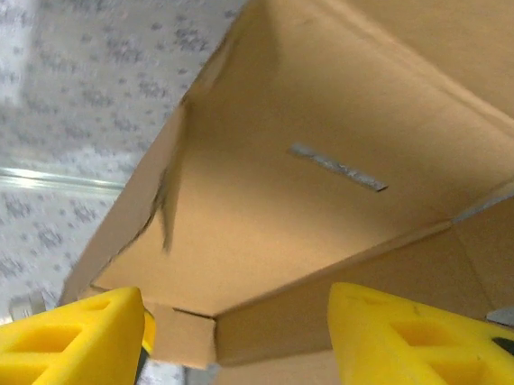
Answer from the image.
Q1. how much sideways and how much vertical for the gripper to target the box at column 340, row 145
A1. right: 4.3 cm and up: 1.9 cm

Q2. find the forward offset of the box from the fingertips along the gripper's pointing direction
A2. approximately 6.4 cm

